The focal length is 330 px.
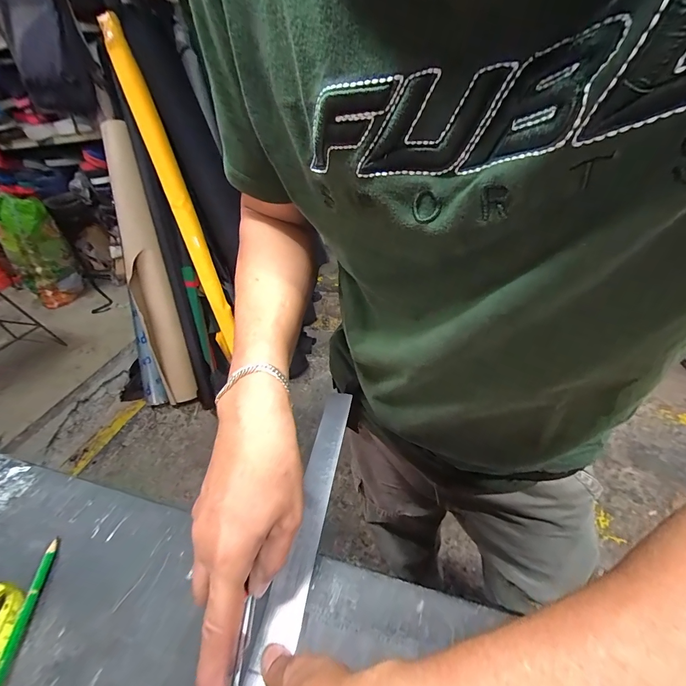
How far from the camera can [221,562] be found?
0.201 m

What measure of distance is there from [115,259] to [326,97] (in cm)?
251.5

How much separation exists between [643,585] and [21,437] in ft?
6.338

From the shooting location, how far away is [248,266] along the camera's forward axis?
31.4 centimetres

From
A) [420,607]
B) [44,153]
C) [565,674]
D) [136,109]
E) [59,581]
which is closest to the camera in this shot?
[565,674]

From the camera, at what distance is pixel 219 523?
8.14 inches

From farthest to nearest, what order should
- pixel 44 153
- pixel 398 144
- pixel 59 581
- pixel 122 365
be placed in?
pixel 44 153, pixel 122 365, pixel 59 581, pixel 398 144

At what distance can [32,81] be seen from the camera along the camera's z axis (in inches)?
50.50

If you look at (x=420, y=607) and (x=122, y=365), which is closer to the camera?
(x=420, y=607)

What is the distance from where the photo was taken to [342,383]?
48.6cm

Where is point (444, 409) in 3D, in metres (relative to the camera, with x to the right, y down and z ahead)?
(0.084, 0.055, 0.271)

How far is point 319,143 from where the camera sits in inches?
7.17

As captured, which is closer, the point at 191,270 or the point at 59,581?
the point at 59,581

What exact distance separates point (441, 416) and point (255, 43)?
0.280 m

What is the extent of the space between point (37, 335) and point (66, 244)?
0.712 m

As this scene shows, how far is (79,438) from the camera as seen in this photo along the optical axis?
1.576 metres

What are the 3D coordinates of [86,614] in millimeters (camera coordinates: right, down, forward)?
(-209, 222, 267)

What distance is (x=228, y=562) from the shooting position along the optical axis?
20.0cm

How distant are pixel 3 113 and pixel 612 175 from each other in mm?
2894

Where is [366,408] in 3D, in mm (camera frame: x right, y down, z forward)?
(32, 91, 452)

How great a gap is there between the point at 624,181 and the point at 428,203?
7.9 centimetres

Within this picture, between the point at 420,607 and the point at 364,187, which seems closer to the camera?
the point at 364,187

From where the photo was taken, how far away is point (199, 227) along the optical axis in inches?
60.31
